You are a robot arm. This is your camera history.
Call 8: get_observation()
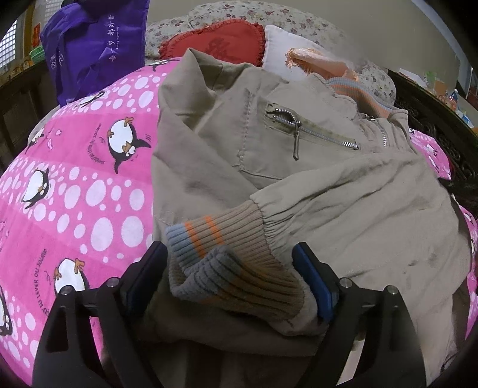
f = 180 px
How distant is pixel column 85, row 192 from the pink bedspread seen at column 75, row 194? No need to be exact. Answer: Around 1 centimetre.
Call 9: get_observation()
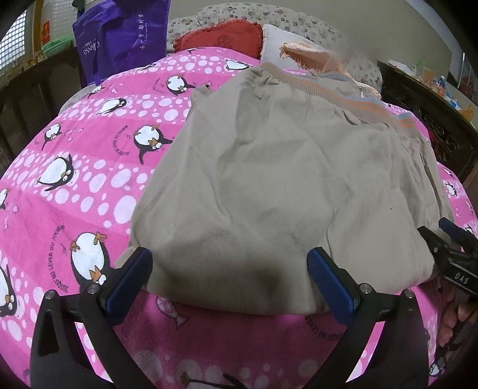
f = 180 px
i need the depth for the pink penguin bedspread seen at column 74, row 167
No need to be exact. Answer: Around 14 centimetres.
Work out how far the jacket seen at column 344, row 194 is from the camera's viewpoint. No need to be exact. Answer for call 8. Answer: Around 11 centimetres.
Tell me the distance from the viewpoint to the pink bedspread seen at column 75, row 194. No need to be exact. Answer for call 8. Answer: Around 11 centimetres.
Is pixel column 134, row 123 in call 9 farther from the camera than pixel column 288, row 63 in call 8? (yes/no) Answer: No.
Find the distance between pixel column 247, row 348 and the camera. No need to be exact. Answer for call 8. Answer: Around 6 centimetres.
